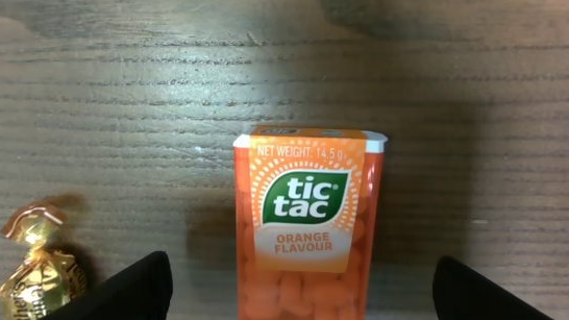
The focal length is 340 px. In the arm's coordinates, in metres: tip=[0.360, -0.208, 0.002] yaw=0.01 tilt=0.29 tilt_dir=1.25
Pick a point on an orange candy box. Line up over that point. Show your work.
Orange candy box: pixel (304, 245)
Going straight down, the gripper lands at: (295, 276)
Gap right in the picture ~ 0.002 m
Gap up in the picture ~ 0.014 m
Picture right, in the arm's axes = (cos(yaw), sin(yaw)) = (cos(0.01), sin(0.01)) = (1.000, 0.010)
Picture up, in the arm's axes = (-sin(yaw), cos(yaw)) = (-0.010, 1.000)
Move = gap right * picture right + gap up * picture up = 0.002 * (1.000, 0.010) + 0.014 * (-0.010, 1.000) = (0.002, 0.014) m
Goal = tip + move = (0.360, -0.208) + (0.002, 0.014) = (0.362, -0.194) m
Distance to move = sqrt(0.002**2 + 0.014**2) = 0.014 m
Lined up before the move (within 0.02 m)? 0.014 < 0.02, so yes
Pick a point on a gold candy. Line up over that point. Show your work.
Gold candy: pixel (32, 266)
Going straight down, the gripper lands at: (295, 276)
Gap right in the picture ~ -0.077 m
Gap up in the picture ~ 0.002 m
Picture right, in the arm's axes = (cos(yaw), sin(yaw)) = (cos(0.01), sin(0.01)) = (1.000, 0.010)
Picture up, in the arm's axes = (-sin(yaw), cos(yaw)) = (-0.010, 1.000)
Move = gap right * picture right + gap up * picture up = -0.077 * (1.000, 0.010) + 0.002 * (-0.010, 1.000) = (-0.077, 0.001) m
Goal = tip + move = (0.360, -0.208) + (-0.077, 0.001) = (0.283, -0.207) m
Distance to move = sqrt((-0.077)**2 + 0.001**2) = 0.077 m
Lined up before the move (within 0.02 m)? 0.077 >= 0.02, so no
